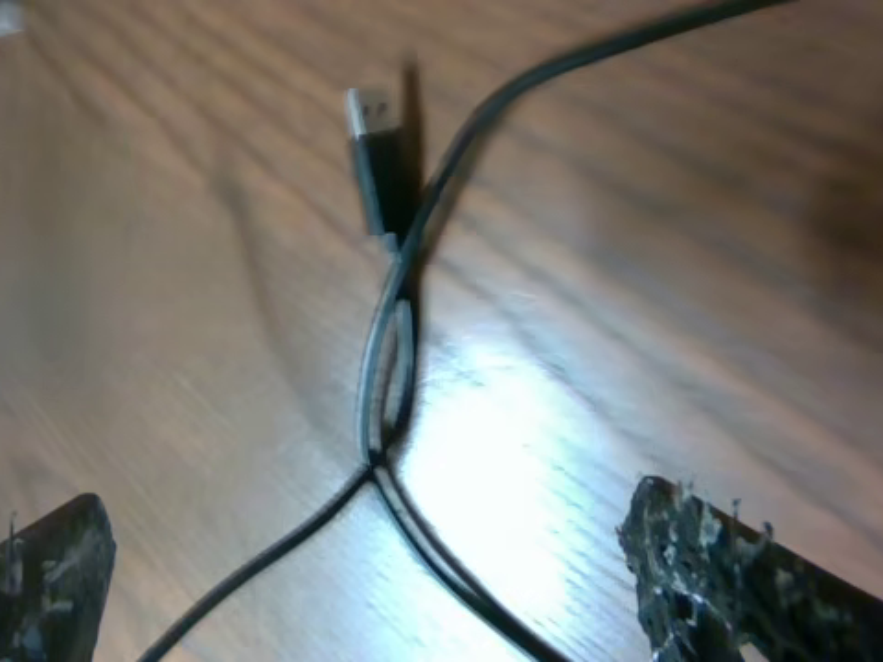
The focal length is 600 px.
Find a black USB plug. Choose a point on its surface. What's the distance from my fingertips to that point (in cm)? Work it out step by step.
Where the fingertips would meet: pixel (352, 547), depth ≈ 9.5 cm
Black USB plug: pixel (372, 116), depth ≈ 17.6 cm
Ahead = object depth - fingertip depth = 17.6 - 9.5 = 8.1 cm
Right of the fingertips ≈ 0.6 cm
Down from the fingertips ≈ -9.7 cm
Distance = √(ahead² + right² + down²) = √(8.1² + 0.6² + (-9.7)²) = 12.7 cm
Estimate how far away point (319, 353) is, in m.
0.203
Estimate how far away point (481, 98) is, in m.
0.157
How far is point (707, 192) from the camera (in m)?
0.132
